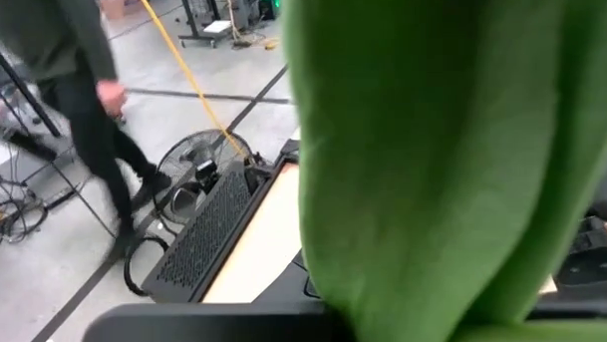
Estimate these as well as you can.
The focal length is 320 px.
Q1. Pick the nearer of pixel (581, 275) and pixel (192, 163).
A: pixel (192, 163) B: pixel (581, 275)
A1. B: pixel (581, 275)

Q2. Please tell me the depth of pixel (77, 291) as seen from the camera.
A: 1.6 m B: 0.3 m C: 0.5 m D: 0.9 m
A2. A: 1.6 m

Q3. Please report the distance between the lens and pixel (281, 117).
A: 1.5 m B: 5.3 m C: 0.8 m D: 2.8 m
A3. D: 2.8 m

